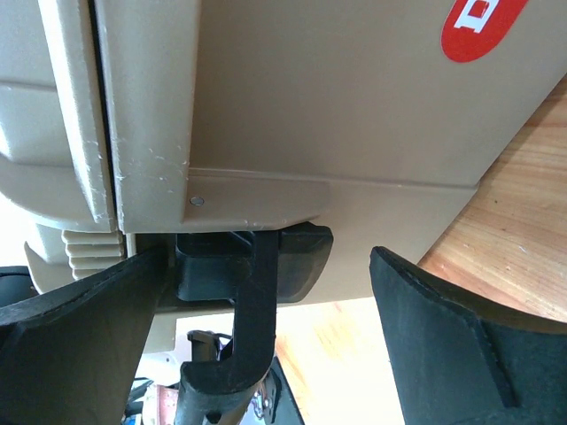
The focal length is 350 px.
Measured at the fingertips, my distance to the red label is 0.112 metres.
